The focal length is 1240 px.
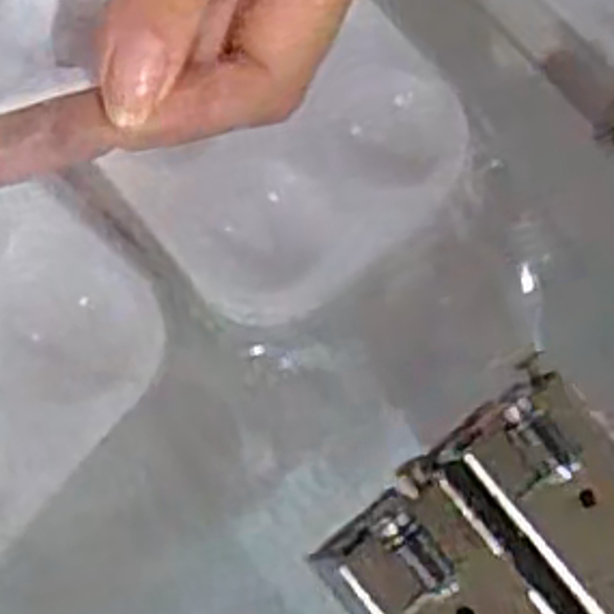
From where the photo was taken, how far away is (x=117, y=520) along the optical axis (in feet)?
1.05

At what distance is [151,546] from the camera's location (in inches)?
12.65

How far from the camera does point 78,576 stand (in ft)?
1.06

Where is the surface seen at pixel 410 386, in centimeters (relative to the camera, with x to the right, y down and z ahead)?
(2.7, 2.0, 33.0)

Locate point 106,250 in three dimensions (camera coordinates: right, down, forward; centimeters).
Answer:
(-4.8, -1.4, 29.8)

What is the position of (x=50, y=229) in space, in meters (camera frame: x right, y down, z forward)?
(-0.062, -0.019, 0.296)

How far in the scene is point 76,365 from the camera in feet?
0.96

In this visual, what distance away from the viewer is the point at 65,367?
0.29 meters

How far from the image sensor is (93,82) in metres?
0.24

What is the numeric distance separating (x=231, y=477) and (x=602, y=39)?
16.9 centimetres

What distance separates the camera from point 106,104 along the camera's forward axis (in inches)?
9.37

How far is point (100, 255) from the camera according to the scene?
29.7 centimetres

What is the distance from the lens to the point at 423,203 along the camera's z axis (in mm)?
327
